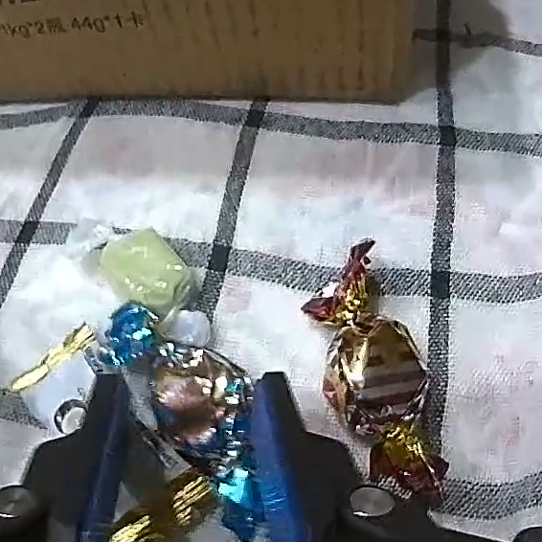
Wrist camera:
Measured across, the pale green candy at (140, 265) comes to 0.018 metres.
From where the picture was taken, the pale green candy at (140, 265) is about 0.152 metres away.
